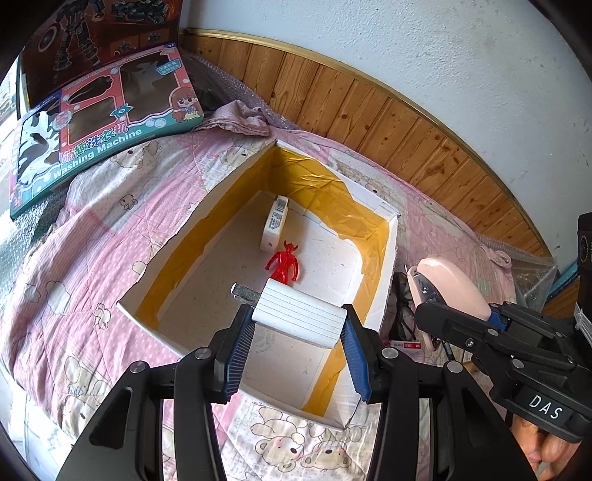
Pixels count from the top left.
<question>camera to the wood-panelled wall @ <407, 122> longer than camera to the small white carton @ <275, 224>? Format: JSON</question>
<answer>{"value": true}</answer>
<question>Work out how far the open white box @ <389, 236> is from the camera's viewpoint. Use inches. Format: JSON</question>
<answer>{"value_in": 12.4}</answer>
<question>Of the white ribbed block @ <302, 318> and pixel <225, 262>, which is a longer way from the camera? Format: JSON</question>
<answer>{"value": "pixel <225, 262>"}</answer>
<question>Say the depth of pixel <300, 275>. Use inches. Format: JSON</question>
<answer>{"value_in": 13.9}</answer>
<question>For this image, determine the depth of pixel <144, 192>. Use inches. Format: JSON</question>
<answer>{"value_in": 13.1}</answer>
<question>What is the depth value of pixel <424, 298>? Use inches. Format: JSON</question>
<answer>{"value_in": 4.7}</answer>
